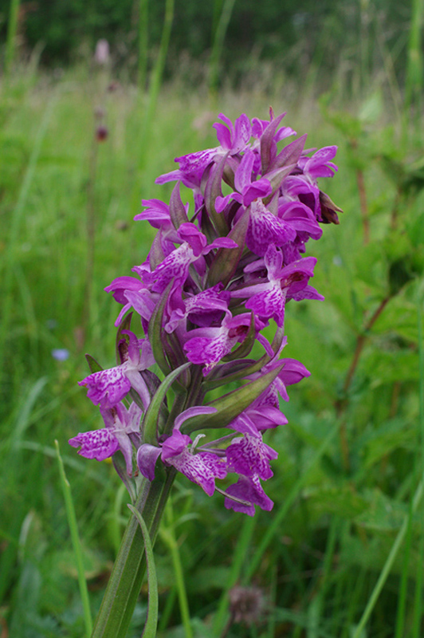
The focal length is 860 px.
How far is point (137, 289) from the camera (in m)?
0.17
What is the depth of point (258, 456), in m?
0.16
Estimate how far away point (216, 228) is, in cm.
16.6
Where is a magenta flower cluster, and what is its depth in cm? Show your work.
Position in the image: (213, 312)
Opposite edges: (152, 478), (270, 114)
Size in the image = √((270 − 152)² + (478 − 114)²) = 383 px
True size ≈ 7.3 cm
Depth = focal length × true size ÷ size in the image = 860 × 7.3 ÷ 383 = 16.4 cm
